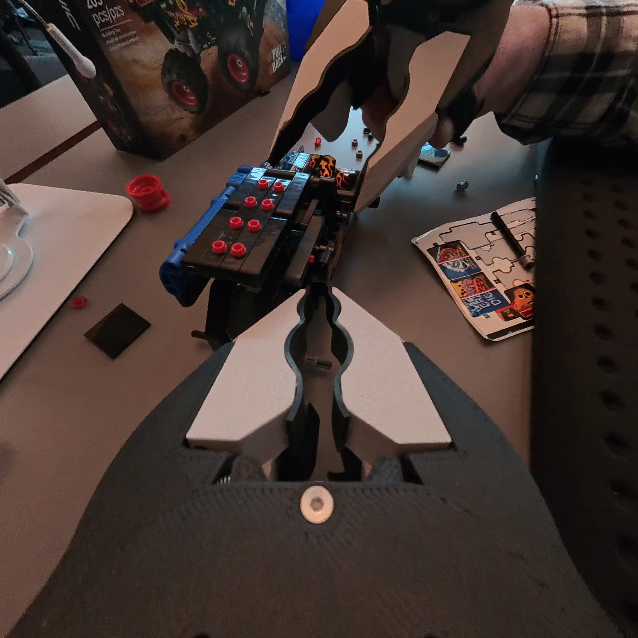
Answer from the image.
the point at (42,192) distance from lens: 26.8 centimeters
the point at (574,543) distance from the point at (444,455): 11.8 centimeters
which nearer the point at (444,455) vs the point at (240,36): The point at (444,455)
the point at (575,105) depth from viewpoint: 21.1 centimeters
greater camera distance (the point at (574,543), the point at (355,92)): The point at (355,92)
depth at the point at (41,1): 20.5 centimeters
